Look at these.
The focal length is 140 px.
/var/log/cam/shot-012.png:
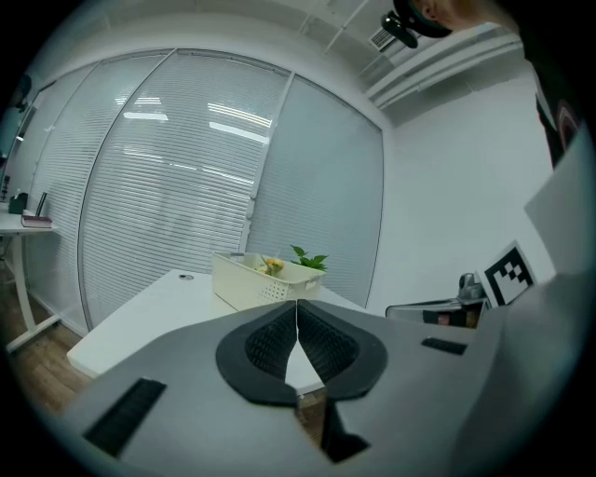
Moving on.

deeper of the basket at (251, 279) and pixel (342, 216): Pixel (342, 216)
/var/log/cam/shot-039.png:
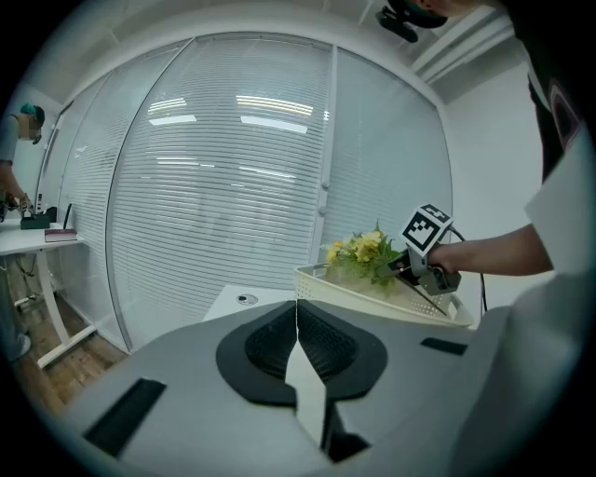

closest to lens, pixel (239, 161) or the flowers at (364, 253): The flowers at (364, 253)
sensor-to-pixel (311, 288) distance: 11.1 inches
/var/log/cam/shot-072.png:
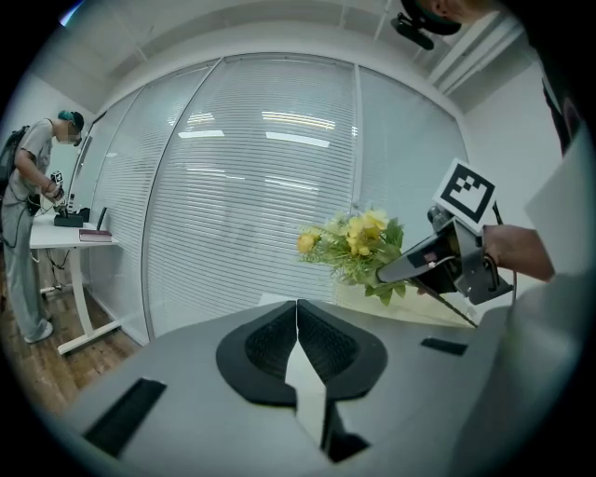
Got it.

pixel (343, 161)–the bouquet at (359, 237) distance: 21.7 inches
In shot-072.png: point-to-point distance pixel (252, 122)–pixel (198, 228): 23.1 inches
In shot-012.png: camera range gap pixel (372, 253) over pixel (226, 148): 19.3 inches
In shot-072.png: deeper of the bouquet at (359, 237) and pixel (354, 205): Pixel (354, 205)
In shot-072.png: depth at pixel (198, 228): 22.4 inches
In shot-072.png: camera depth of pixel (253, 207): 22.8 inches
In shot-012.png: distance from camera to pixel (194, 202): 23.8 inches
